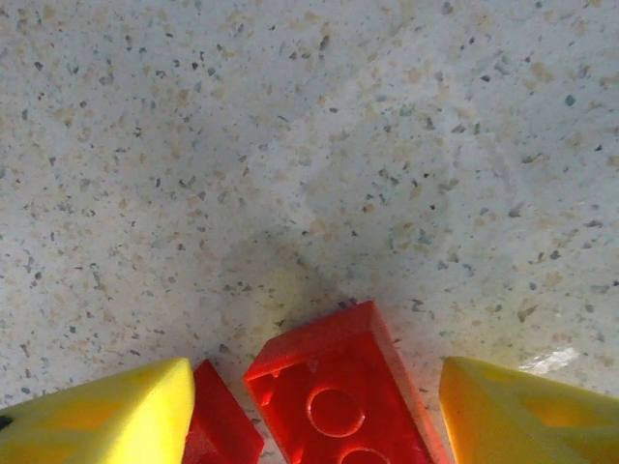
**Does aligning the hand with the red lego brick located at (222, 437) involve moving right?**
No

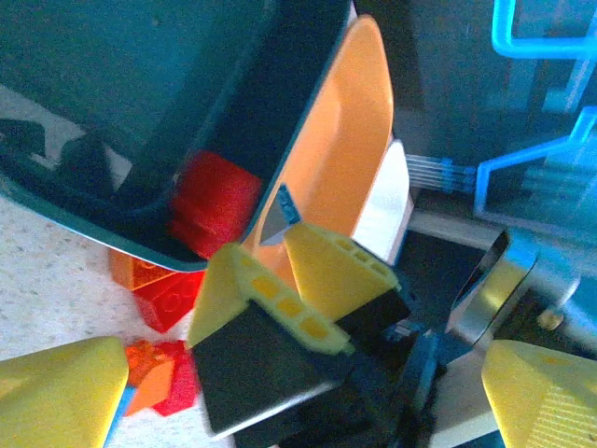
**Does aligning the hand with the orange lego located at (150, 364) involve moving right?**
No

